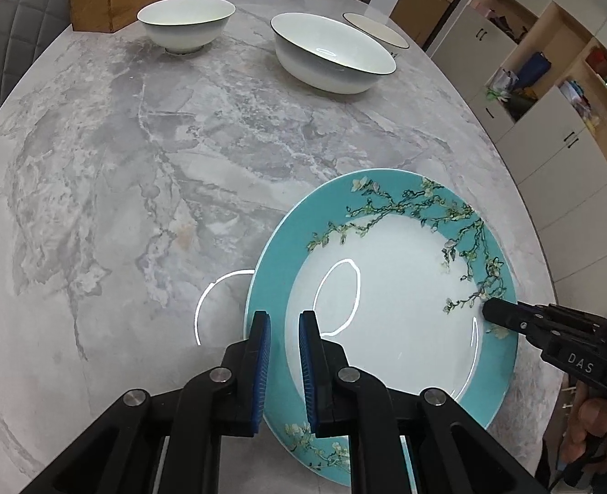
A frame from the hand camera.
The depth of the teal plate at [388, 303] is 17 cm.
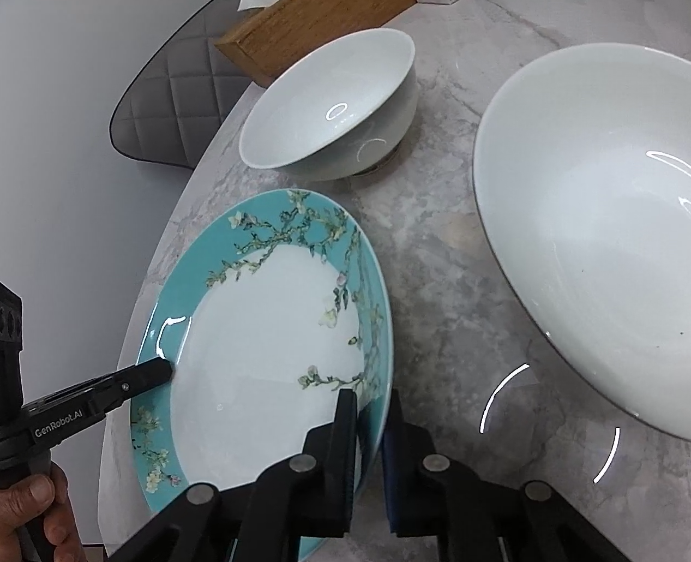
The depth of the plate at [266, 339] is 19 cm.
